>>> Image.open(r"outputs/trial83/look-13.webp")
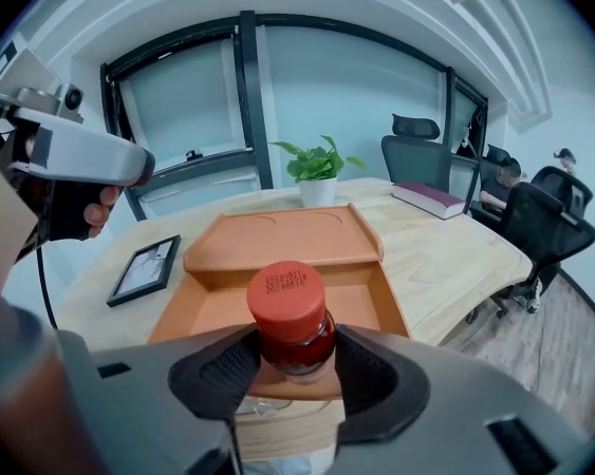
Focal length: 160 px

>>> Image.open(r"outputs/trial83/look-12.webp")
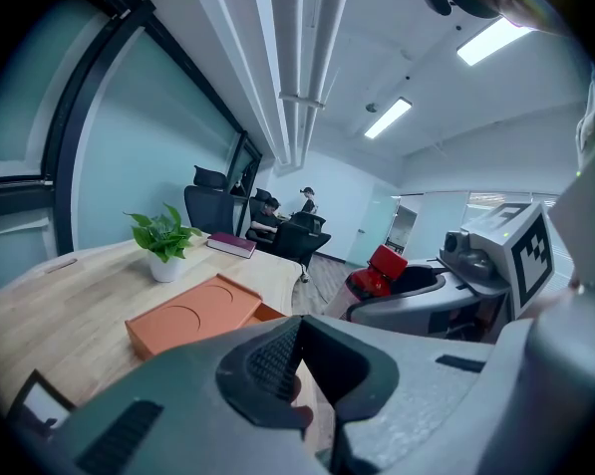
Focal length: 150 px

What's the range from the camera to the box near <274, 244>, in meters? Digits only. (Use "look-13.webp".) 0.206
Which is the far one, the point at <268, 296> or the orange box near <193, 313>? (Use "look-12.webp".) point at <268, 296>
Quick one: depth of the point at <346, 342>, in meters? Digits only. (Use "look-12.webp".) 0.061
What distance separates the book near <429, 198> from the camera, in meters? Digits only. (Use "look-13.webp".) 0.395
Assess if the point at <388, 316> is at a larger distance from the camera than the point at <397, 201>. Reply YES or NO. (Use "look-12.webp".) NO.
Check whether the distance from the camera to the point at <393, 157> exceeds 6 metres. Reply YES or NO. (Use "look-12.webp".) NO.
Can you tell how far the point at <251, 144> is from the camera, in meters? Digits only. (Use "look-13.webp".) 0.844
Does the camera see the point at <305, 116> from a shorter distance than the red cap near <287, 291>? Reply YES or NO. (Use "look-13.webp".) NO.
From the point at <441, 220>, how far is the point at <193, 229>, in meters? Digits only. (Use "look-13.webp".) 0.739
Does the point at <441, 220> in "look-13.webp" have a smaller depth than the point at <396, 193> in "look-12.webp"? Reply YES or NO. YES.
